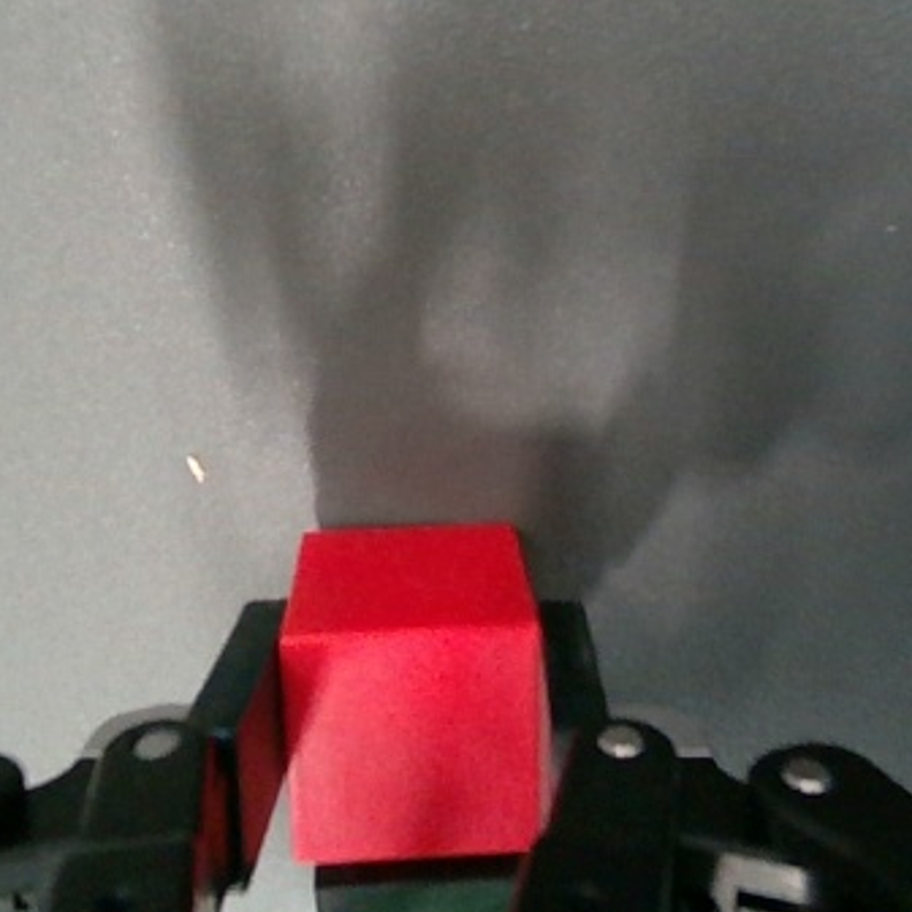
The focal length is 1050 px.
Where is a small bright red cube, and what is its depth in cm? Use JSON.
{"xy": [413, 696], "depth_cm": 13.9}
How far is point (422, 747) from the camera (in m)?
0.140
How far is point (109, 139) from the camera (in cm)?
14.2
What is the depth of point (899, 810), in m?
0.103
